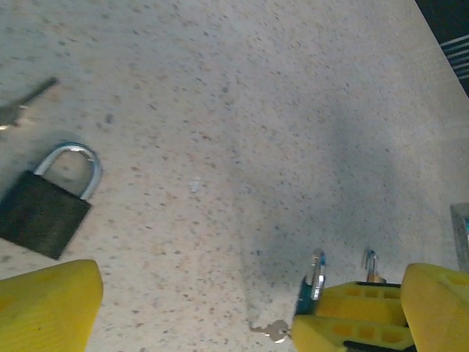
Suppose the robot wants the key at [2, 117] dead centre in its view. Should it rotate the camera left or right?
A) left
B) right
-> A)
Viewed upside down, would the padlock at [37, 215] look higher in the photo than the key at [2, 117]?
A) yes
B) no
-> A)
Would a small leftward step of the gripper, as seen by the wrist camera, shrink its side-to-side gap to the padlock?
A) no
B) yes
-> B)
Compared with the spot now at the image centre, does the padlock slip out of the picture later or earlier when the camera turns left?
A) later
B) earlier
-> A)
